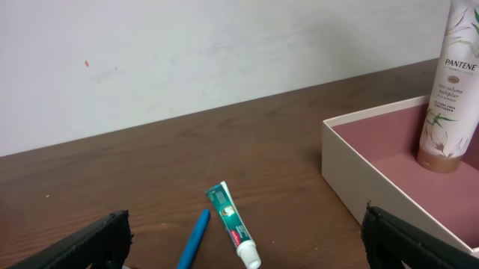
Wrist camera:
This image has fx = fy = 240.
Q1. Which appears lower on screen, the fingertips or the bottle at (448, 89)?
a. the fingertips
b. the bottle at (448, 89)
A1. a

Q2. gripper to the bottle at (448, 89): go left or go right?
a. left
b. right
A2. b

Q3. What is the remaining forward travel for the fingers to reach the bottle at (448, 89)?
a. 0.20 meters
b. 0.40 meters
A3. a

